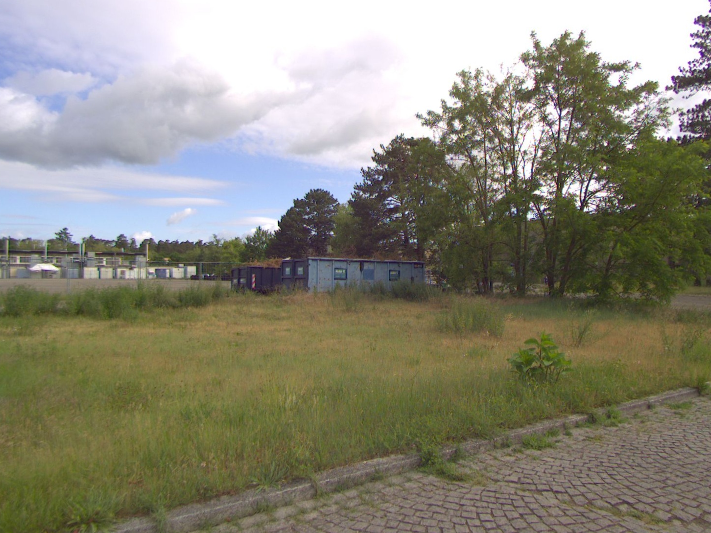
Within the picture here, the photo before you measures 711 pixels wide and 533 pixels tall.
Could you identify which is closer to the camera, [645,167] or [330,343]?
[330,343]

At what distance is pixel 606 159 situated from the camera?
18.4m

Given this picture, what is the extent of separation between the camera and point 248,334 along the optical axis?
1079 cm

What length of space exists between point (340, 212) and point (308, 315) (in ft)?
204

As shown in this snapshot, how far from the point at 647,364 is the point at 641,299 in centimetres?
1024

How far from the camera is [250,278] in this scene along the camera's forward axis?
2619 cm

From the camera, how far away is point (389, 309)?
51.1 feet

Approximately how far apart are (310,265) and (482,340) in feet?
39.8

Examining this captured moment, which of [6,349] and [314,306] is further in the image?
[314,306]

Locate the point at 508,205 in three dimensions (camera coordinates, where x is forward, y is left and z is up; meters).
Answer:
(17.69, -5.58, 2.13)

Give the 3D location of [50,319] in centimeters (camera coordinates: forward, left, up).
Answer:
(1241, 791, -132)

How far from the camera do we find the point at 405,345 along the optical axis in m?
9.21

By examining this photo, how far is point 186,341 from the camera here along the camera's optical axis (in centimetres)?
923

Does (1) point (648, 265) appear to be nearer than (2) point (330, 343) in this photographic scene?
No

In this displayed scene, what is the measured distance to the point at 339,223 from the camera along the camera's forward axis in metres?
75.2

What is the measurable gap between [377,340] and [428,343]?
1015 millimetres

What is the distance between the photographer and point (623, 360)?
753 cm

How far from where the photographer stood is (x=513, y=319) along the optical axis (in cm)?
1306

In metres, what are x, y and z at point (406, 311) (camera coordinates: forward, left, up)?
(15.43, -1.62, -1.37)

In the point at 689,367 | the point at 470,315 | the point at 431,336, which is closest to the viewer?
the point at 689,367

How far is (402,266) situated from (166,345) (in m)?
15.2

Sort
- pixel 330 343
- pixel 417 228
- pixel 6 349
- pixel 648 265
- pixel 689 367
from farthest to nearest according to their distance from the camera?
1. pixel 417 228
2. pixel 648 265
3. pixel 330 343
4. pixel 6 349
5. pixel 689 367

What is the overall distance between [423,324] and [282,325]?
356 centimetres
